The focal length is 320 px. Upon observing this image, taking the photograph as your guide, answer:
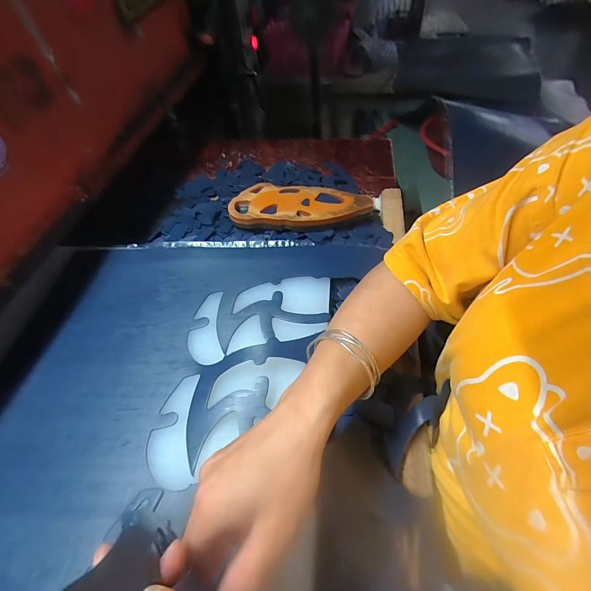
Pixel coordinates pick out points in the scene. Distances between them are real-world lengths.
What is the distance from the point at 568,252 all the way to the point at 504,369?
0.076 m

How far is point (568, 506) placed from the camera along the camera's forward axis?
15.8 centimetres

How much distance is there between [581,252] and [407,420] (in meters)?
0.231

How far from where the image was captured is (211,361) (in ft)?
1.171

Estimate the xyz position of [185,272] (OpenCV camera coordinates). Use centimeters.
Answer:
(-15.6, -3.3, 44.7)

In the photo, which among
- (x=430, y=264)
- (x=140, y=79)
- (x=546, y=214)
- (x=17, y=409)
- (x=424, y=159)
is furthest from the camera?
(x=424, y=159)

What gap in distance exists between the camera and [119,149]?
0.511 meters

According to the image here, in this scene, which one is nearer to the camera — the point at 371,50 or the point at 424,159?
the point at 424,159

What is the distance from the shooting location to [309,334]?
1.205 ft

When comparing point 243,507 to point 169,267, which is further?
point 169,267

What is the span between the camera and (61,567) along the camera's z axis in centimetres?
25.7

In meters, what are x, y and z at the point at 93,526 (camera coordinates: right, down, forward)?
(-0.171, 0.196, 0.271)

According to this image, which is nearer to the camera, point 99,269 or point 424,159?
point 99,269

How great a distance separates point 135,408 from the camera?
0.331 metres

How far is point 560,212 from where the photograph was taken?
0.643 ft

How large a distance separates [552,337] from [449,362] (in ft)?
0.291

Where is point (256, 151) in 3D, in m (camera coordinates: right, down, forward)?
(-0.095, -0.349, 0.761)

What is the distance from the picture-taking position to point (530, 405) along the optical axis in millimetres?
180

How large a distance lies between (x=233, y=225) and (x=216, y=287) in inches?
5.84

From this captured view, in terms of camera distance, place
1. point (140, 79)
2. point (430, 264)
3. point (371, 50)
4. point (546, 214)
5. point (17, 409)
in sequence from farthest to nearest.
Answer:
point (371, 50)
point (140, 79)
point (17, 409)
point (430, 264)
point (546, 214)

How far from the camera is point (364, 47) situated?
1503 millimetres

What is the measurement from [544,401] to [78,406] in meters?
0.406

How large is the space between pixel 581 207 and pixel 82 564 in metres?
0.431
